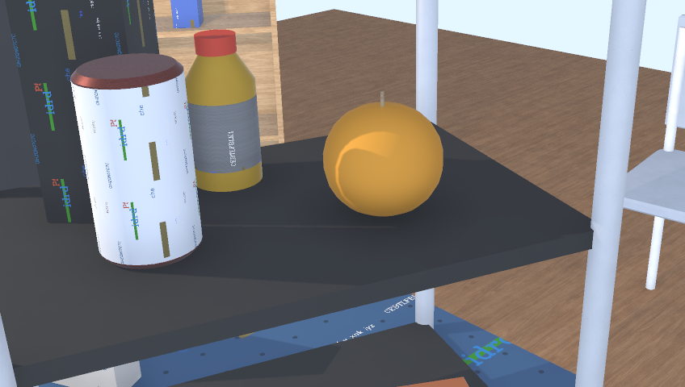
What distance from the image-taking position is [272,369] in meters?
0.786

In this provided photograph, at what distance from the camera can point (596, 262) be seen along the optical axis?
1.826 ft

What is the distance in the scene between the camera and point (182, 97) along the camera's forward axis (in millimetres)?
502

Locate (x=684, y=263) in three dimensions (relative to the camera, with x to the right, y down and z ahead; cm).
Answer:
(112.4, 23.0, 276.1)

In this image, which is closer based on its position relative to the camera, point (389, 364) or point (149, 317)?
point (149, 317)

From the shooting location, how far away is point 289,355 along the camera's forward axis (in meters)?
0.807

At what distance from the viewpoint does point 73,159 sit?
0.567 metres

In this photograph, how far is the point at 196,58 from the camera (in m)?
0.609

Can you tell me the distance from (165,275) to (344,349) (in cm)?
33.4

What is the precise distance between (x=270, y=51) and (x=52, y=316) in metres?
1.931

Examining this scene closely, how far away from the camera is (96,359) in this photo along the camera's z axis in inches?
17.53

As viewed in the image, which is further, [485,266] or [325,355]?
[325,355]

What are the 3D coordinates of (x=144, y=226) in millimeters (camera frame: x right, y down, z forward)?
(-119, 20, 507)

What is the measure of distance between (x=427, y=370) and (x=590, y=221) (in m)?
0.272

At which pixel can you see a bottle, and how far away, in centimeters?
(223, 114), 60.6 centimeters

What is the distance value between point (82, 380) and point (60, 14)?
15.35 inches

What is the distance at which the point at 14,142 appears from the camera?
3.722 feet

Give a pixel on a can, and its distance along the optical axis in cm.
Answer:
[138,158], 48.9 cm

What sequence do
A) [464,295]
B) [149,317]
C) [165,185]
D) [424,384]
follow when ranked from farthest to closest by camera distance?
[464,295] → [424,384] → [165,185] → [149,317]
